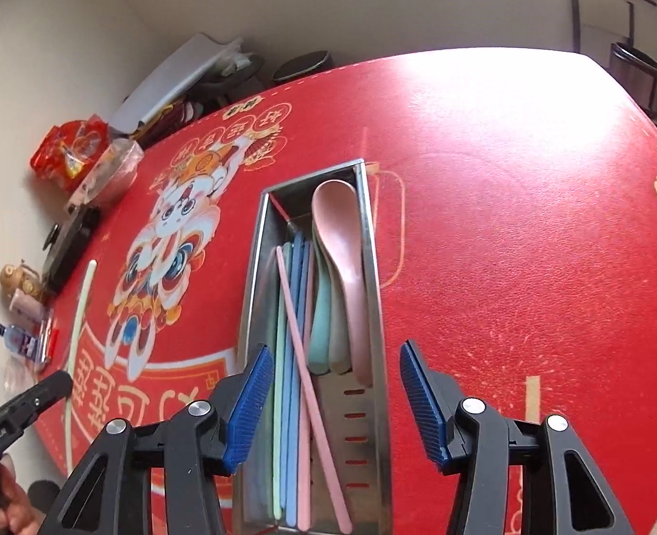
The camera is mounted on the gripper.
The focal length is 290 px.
Calculate the distance from pixel x=489, y=452 to pixel x=409, y=279. Answer in metres. Best guess: 0.161 metres.
Calculate the distance from pixel x=270, y=440 to pixel x=494, y=364. Answer in metres. Best guess: 0.156 metres.
Calculate the distance from pixel x=344, y=300 to pixel x=381, y=456. Answer in metres. Best guess: 0.097 metres.
In this image, which is closer: pixel x=409, y=279 or pixel x=270, y=440? Pixel x=270, y=440 sits closer.
Is pixel x=381, y=456 at a shallower depth than pixel x=494, y=364? (Y/N) Y
From the viewpoint of this shot, is pixel x=489, y=452 under 0.03 metres away? (Y/N) N
